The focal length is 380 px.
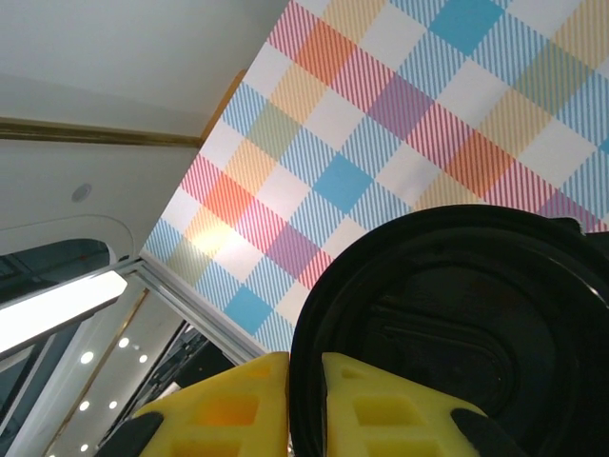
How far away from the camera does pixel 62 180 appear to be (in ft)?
6.97

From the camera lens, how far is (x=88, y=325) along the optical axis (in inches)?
164.90

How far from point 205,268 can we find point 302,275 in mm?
227

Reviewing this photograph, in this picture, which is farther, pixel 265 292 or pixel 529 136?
pixel 265 292

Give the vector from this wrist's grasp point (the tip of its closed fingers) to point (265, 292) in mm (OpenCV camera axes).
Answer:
(-76, 103, 727)

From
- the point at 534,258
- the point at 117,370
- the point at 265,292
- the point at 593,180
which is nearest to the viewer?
the point at 534,258

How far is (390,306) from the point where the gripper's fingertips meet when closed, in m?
0.03

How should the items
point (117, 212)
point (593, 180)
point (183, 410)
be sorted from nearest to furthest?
point (183, 410) → point (593, 180) → point (117, 212)

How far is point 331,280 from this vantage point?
0.09 metres

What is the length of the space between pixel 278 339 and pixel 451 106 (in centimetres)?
58.7

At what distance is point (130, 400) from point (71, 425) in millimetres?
802

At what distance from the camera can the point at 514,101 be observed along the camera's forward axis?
63.6 centimetres

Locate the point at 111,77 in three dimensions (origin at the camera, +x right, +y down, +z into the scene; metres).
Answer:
(-0.974, -0.787, 1.919)

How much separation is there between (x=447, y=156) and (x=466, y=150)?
0.03m

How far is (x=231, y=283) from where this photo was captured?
2.747 feet

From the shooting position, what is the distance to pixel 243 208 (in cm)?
80.0

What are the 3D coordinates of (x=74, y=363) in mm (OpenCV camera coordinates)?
(-2551, 1510, 4193)

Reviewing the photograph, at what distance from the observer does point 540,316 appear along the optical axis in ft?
0.31

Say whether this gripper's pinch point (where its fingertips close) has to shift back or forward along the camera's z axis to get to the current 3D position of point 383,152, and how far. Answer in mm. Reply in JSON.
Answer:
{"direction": "forward", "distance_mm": 615}

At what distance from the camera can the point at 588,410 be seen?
9.2cm

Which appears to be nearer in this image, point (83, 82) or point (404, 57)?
point (404, 57)

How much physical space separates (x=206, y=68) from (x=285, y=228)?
7.042 feet

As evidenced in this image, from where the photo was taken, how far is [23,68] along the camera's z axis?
4.945 ft

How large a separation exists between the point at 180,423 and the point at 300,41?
0.76m

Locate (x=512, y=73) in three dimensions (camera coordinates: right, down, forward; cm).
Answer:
(36.1, -26.5, 63.0)

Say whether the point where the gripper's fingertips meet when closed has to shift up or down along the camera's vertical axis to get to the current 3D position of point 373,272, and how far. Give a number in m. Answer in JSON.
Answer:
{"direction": "up", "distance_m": 0.024}

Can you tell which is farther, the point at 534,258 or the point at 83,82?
the point at 83,82
